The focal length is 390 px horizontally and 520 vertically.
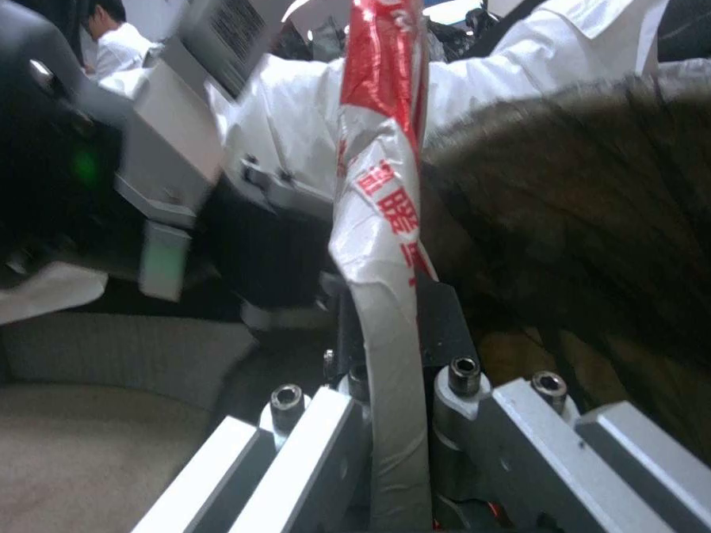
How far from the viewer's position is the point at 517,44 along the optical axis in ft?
1.428

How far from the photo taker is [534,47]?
423 millimetres

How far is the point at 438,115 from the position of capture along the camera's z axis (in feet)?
1.491

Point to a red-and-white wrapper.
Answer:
(379, 187)

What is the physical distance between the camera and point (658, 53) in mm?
469
